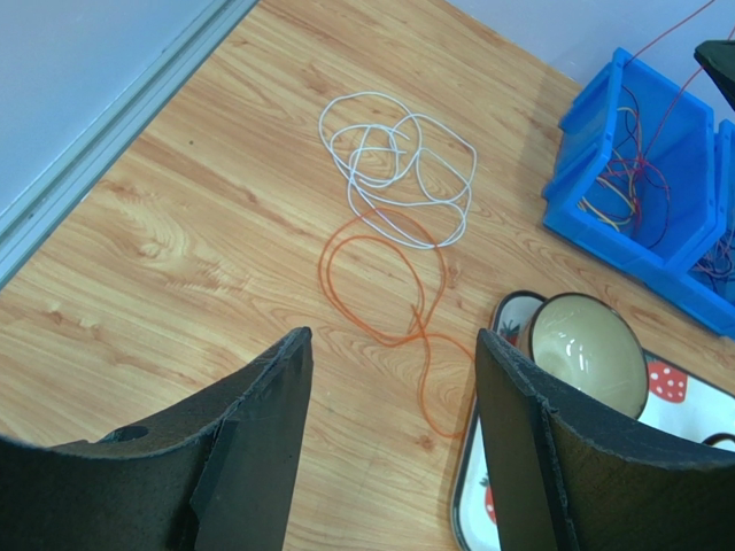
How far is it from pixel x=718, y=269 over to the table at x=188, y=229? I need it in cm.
about 65.3 centimeters
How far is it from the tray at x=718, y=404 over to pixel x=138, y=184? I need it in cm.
about 64.6 centimeters
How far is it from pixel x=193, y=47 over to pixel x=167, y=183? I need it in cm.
about 17.7 centimeters
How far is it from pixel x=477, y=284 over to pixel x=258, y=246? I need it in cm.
about 22.2 centimeters
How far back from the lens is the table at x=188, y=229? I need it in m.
about 0.437 meters
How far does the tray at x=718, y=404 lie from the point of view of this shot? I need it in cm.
about 53.6 centimeters
